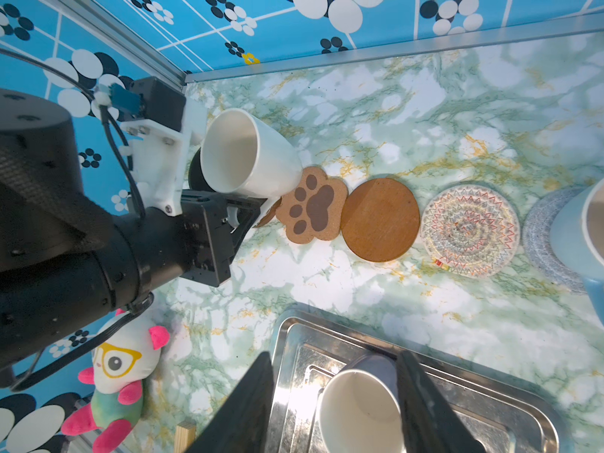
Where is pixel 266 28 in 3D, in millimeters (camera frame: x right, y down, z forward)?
(-62, -333, 456)

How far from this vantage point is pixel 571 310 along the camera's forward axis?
237 millimetres

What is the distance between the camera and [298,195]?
41.4cm

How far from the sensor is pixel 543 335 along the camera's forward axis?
0.245 metres

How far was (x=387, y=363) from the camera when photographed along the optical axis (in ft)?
0.927

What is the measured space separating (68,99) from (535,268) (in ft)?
2.627

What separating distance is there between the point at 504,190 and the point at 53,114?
0.390 metres

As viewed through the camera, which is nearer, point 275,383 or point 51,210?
point 51,210

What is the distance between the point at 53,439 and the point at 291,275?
2.067 ft

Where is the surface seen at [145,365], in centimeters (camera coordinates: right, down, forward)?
(-26.7, 22.4, 47.2)

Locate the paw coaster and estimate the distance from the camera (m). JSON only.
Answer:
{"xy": [312, 207], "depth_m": 0.398}

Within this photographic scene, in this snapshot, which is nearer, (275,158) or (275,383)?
(275,158)

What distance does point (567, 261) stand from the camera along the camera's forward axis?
221mm

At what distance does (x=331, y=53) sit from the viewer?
17.81 inches

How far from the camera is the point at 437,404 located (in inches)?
2.60

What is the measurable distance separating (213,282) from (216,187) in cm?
11.0

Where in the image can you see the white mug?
(248, 153)

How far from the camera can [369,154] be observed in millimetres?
372
